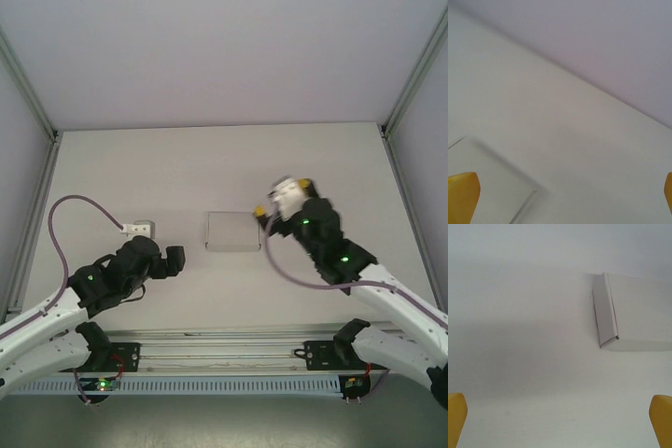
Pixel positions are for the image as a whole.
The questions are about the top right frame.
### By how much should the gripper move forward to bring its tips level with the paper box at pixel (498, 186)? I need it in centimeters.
15.0cm

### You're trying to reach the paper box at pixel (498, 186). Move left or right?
Left

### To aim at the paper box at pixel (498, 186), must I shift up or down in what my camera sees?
Down

